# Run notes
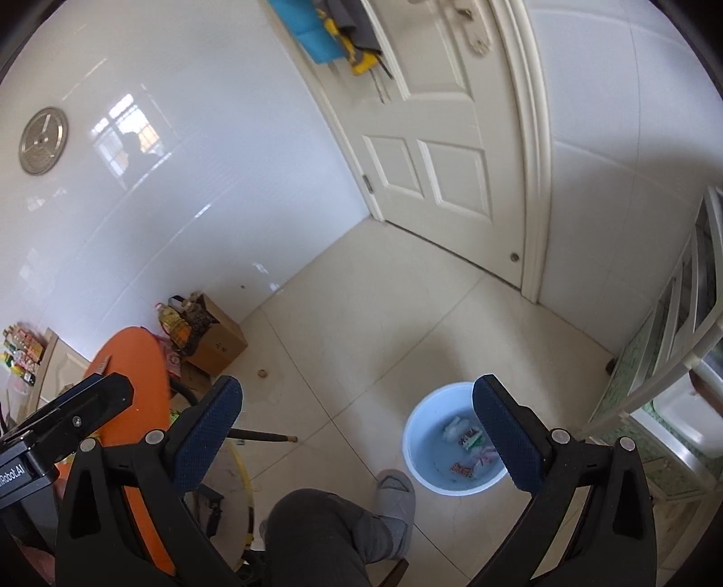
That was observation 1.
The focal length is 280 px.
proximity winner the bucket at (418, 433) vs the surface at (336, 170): bucket at (418, 433)
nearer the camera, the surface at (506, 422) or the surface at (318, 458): surface at (506, 422)
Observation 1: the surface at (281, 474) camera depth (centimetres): 80.8
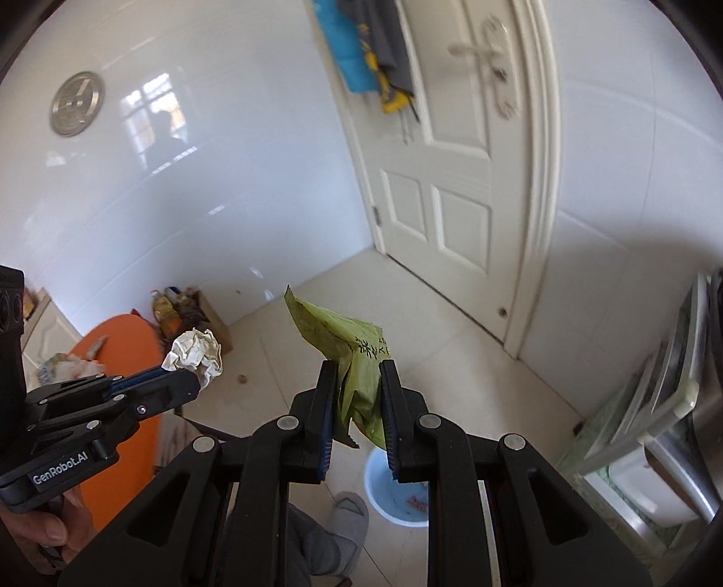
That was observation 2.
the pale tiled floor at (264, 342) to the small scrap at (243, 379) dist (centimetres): 21.5
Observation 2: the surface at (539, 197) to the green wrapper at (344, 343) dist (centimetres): 64.0
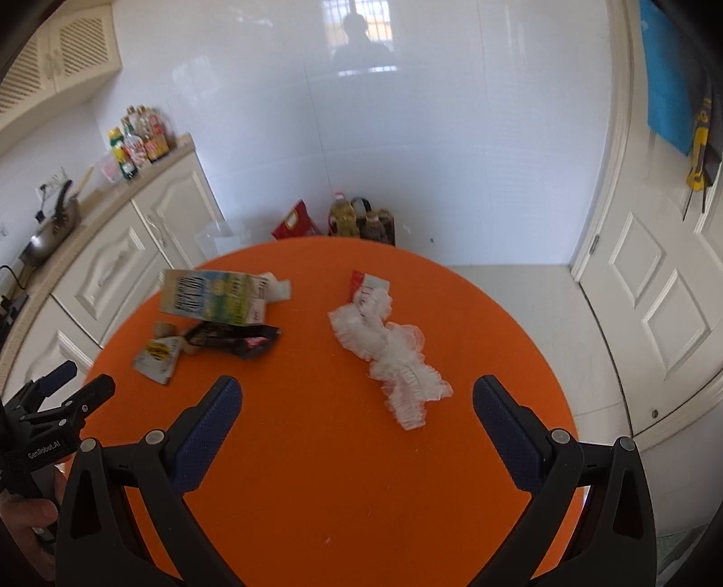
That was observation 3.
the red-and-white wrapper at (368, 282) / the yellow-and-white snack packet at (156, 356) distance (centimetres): 25.0
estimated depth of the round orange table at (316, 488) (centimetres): 15.7
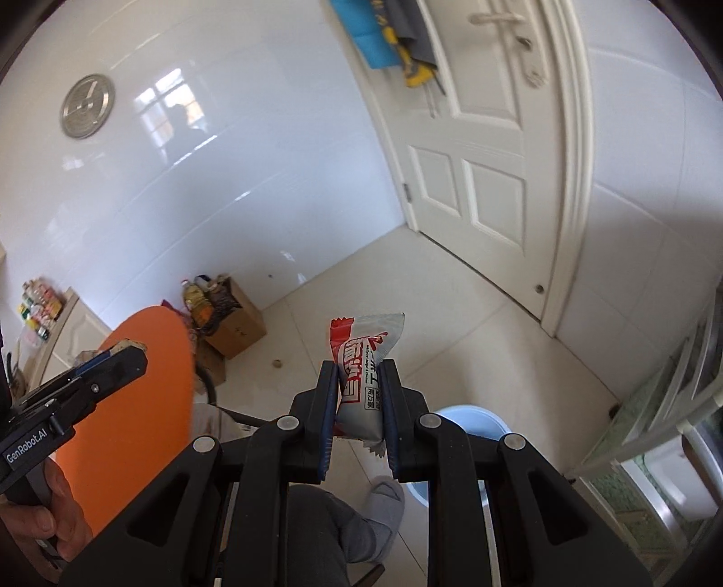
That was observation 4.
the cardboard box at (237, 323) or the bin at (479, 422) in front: bin
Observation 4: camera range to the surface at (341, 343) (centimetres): 12.4
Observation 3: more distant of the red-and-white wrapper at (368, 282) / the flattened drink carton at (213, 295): red-and-white wrapper
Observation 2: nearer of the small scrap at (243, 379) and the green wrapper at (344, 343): green wrapper
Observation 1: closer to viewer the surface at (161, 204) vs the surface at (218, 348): surface at (161, 204)
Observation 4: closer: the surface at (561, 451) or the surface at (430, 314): surface at (561, 451)
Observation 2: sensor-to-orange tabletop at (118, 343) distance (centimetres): 35.8
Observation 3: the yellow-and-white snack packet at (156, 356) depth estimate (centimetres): 24.7
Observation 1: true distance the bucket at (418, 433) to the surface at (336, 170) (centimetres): 123.4
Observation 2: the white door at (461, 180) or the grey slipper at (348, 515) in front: grey slipper
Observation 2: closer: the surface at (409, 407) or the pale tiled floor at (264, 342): surface at (409, 407)
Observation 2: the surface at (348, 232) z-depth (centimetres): 151.4
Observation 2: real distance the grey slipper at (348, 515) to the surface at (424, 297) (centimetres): 95.5
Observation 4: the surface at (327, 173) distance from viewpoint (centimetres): 121.7
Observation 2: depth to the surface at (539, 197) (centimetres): 51.0
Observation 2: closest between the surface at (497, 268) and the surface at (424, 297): surface at (497, 268)
